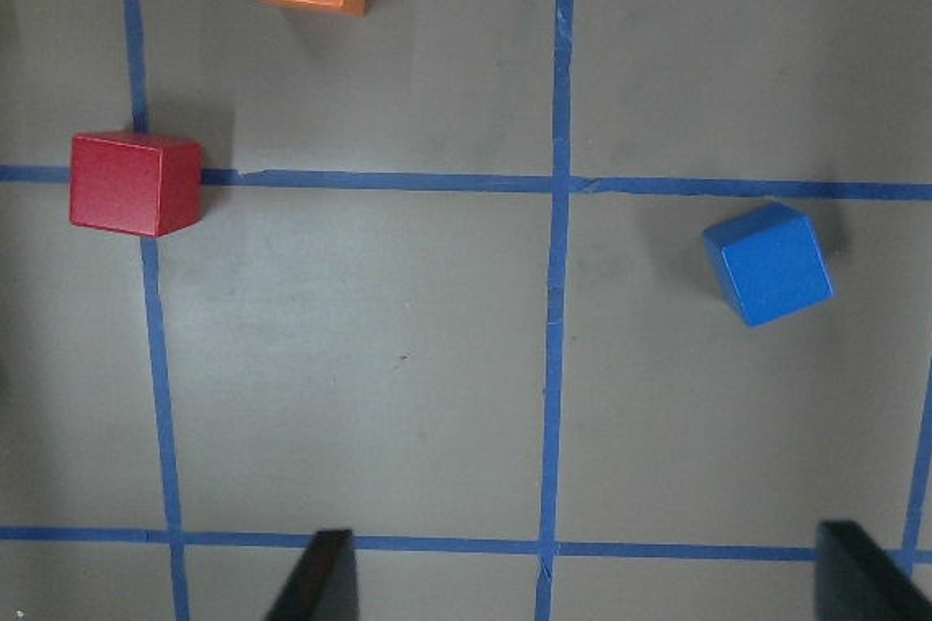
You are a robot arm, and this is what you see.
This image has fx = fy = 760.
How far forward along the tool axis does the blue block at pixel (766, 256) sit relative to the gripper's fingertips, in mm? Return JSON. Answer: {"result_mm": 249}
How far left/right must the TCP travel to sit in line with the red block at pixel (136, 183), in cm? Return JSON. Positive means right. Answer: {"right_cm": -21.7}
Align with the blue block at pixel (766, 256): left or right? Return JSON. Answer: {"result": "right"}
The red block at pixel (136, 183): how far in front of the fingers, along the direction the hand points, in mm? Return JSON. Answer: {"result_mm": 247}
